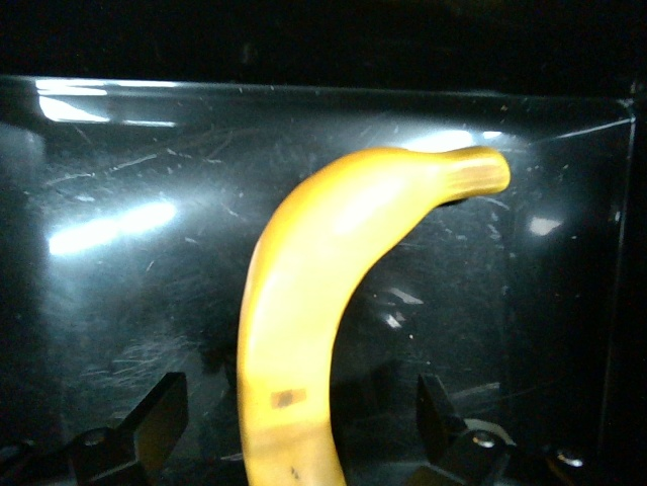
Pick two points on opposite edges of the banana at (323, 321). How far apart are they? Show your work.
Physical span ≈ 12.0 cm
Edge pixels: (244, 467), (415, 152)
Span in pixels = √((415 − 244)² + (467 − 152)²) = 358 px
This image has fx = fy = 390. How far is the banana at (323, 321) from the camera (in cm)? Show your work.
Distance = focal length × physical span / span in pixels = 390 × 12.0 / 358 = 13.1 cm
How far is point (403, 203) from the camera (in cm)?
13.0
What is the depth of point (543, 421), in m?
0.173
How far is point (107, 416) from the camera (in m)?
0.167
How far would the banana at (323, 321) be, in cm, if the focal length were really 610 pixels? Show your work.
Distance = focal length × physical span / span in pixels = 610 × 12.0 / 358 = 20.4 cm
